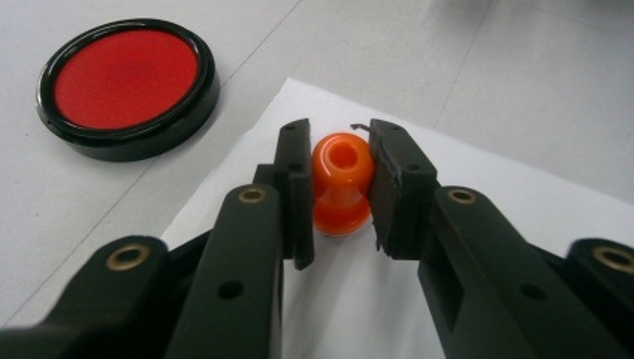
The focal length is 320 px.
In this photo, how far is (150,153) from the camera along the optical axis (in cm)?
12.3

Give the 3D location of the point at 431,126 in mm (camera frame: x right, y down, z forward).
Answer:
(49, -22, 136)

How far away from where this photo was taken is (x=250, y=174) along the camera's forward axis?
12.2 centimetres

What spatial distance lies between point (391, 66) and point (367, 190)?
8.2cm

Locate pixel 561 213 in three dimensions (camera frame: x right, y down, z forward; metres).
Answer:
(0.090, 0.013, 0.117)

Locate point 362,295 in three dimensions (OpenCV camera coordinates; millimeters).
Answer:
(15, 37, 102)

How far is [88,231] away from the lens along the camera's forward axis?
0.360ft

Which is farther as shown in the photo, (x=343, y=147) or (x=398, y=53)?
(x=398, y=53)

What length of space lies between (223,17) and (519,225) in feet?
0.543

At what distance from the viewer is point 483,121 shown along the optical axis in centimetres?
13.7

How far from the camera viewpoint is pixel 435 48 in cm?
15.9

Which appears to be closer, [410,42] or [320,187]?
[320,187]

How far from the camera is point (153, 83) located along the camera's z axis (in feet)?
0.421

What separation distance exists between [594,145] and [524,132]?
0.093 ft

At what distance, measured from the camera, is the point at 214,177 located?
121 mm

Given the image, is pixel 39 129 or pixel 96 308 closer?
pixel 96 308

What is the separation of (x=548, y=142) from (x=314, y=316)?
11.7 cm

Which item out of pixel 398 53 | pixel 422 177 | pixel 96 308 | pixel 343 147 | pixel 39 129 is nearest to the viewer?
pixel 96 308

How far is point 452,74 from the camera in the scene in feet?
0.495

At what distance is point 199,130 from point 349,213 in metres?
0.073

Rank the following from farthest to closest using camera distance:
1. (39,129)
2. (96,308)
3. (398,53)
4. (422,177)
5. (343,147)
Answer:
(398,53) > (39,129) > (343,147) > (422,177) > (96,308)

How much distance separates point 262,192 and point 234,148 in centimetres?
6.1

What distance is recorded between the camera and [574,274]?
0.185ft
